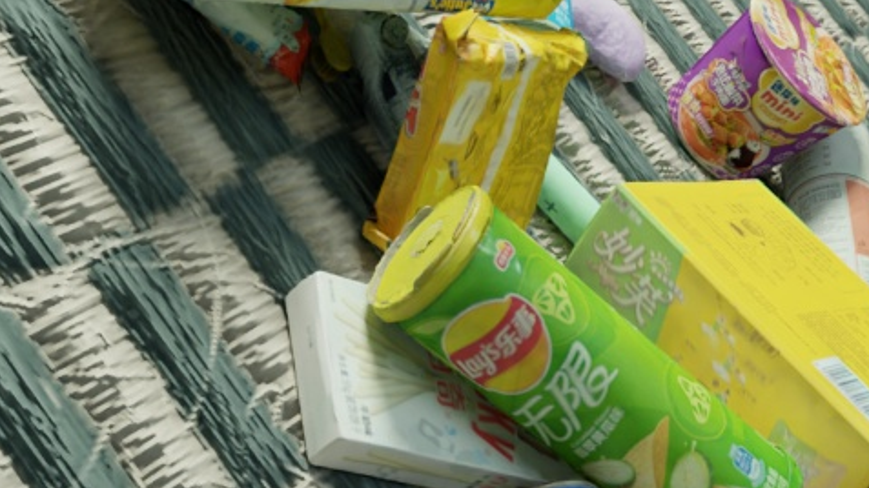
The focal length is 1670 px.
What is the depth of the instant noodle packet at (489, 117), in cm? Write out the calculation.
Edge pixels: (466, 11), (382, 250)
Physical size ≈ 12.7 cm
Apparent size = √((466 - 382)² + (250 - 11)²) = 253 px
Distance from the camera = focal length · physical size / apparent size = 1670 · 12.7 / 253 = 83.8 cm
